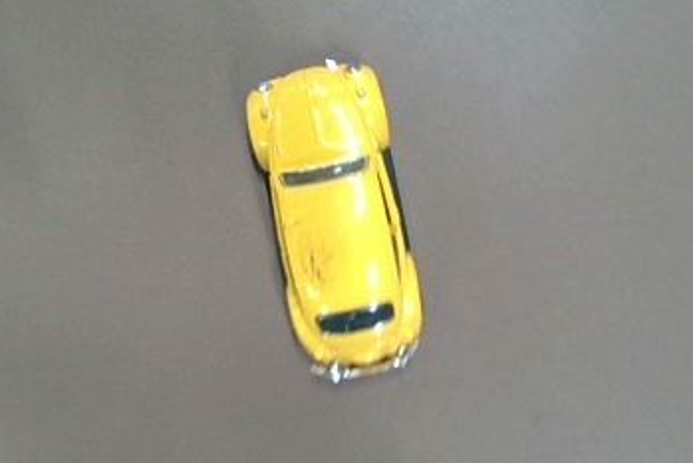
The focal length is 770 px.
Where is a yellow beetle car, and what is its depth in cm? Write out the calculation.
Location: (316, 120)
Opposite edges: (305, 69), (374, 372)
Size in pixels = sqrt((374 - 305)**2 + (372 - 69)**2) = 311 px
True size ~ 10.6 cm
Depth = focal length * true size / size in pixels = 770 * 10.6 / 311 = 26.2 cm
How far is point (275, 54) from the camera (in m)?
0.275
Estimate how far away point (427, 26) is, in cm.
27.4
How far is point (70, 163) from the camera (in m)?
0.277
